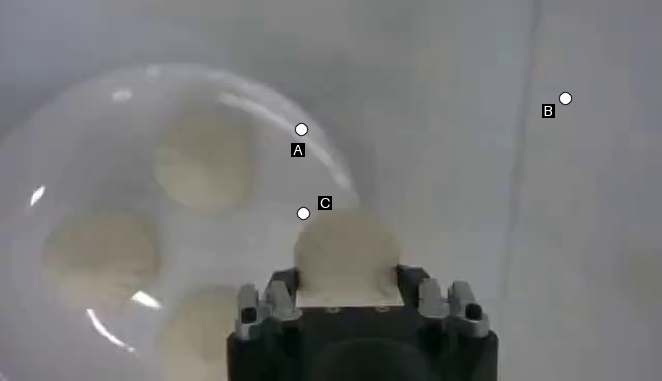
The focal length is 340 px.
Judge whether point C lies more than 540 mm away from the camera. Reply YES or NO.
NO

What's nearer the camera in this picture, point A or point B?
point A

